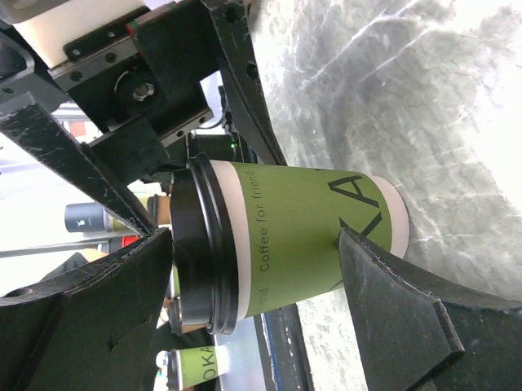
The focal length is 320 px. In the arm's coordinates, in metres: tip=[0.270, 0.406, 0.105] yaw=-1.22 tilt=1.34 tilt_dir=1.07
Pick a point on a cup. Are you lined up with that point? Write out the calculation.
Cup: pixel (256, 227)
Where the gripper would land if lowered vertically: (395, 224)
Error right in the image ≈ 0.012 m (as if seen from straight overhead; perspective puts the point's pixel left of the landing spot)
Error up in the image ≈ 0.005 m
Image right, in the arm's axes = (cos(yaw), sin(yaw)) = (cos(-1.22), sin(-1.22)) = (0.344, -0.939)
Image up, in the arm's axes = (-sin(yaw), cos(yaw)) = (0.939, 0.344)
Move = error right × image right + error up × image up = 0.012 × (0.344, -0.939) + 0.005 × (0.939, 0.344) = (0.009, -0.010) m
New position = tip + move = (0.270, 0.406) + (0.009, -0.010) = (0.279, 0.396) m
Distance to move = √(0.009² + (-0.010)²) = 0.013 m
Lined up (within 0.02 m)? 0.013 < 0.02, so yes
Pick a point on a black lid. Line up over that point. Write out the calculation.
Black lid: pixel (205, 260)
Where the gripper would land if lowered vertically: (395, 224)
Error right in the image ≈ 0.014 m (as if seen from straight overhead; perspective puts the point's pixel left of the landing spot)
Error up in the image ≈ -0.007 m
Image right, in the arm's axes = (cos(yaw), sin(yaw)) = (cos(-1.22), sin(-1.22)) = (0.344, -0.939)
Image up, in the arm's axes = (-sin(yaw), cos(yaw)) = (0.939, 0.344)
Move = error right × image right + error up × image up = 0.014 × (0.344, -0.939) + (-0.007) × (0.939, 0.344) = (-0.002, -0.016) m
New position = tip + move = (0.270, 0.406) + (-0.002, -0.016) = (0.268, 0.390) m
Distance to move = √((-0.002)² + (-0.016)²) = 0.016 m
Lined up before the move (within 0.02 m)? 0.016 < 0.02, so yes
